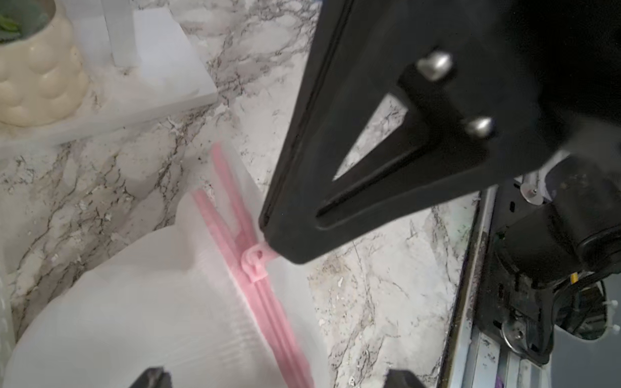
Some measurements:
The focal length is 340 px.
> What's the camera's distance to the cream plant pot seen at (18, 78)?
24.2 cm
> What's the camera's distance to the spot at pixel (368, 304)?
31.9 cm
> What's the camera's distance to the spot at pixel (148, 212)?
29.5 cm
> What's the camera's distance to the spot at pixel (605, 60)?
6.7 cm
> What's the camera's distance to the spot at pixel (386, 140)?
10.8 cm
> What's the camera's distance to the spot at pixel (154, 152)?
32.6 cm
> I'd like the distance from the camera to the spot at pixel (21, 116).
26.7 cm
